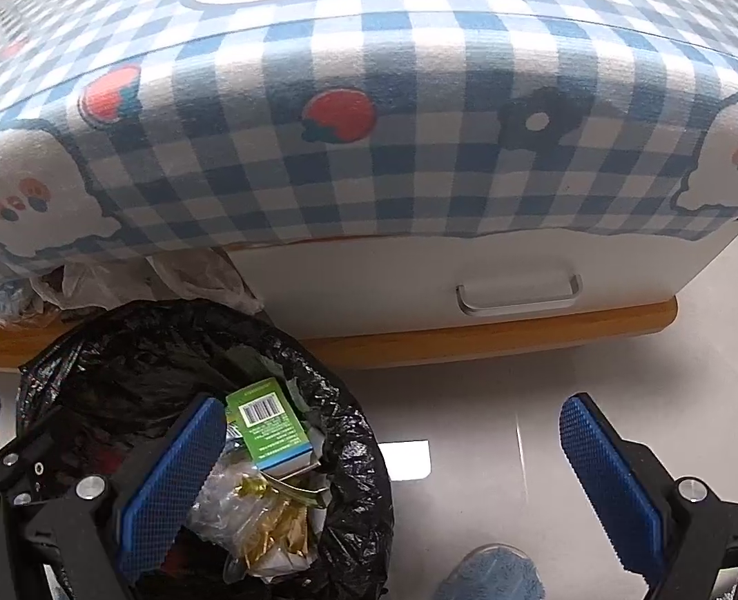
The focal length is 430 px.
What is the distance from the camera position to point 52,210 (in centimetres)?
14.5

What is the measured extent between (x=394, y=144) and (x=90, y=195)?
121 mm

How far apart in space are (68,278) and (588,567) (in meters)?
0.685

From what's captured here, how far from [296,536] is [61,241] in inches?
12.47

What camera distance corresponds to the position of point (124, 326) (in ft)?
0.950

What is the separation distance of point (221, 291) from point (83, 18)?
208 millimetres

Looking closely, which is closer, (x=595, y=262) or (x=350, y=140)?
(x=350, y=140)

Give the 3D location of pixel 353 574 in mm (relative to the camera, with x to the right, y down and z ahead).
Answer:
(-12, 162, 214)

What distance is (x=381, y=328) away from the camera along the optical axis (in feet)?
1.212

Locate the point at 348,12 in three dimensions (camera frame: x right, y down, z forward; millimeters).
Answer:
(-8, -92, 115)

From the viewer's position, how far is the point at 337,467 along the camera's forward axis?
0.250 meters

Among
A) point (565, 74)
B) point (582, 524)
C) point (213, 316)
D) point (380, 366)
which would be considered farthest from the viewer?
point (582, 524)

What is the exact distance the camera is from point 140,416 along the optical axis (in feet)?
1.169

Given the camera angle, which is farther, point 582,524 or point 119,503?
point 582,524

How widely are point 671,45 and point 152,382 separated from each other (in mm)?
422

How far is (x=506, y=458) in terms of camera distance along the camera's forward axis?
483 mm

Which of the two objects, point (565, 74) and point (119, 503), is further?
point (565, 74)

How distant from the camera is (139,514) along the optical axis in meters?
0.066

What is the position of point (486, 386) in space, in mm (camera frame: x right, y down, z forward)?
(149, 112, 524)

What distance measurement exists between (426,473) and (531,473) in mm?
132

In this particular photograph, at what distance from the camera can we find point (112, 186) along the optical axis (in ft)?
0.453

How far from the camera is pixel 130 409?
34.2 centimetres

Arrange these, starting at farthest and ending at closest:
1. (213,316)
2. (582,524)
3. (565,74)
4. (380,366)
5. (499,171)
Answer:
(582,524), (380,366), (213,316), (499,171), (565,74)
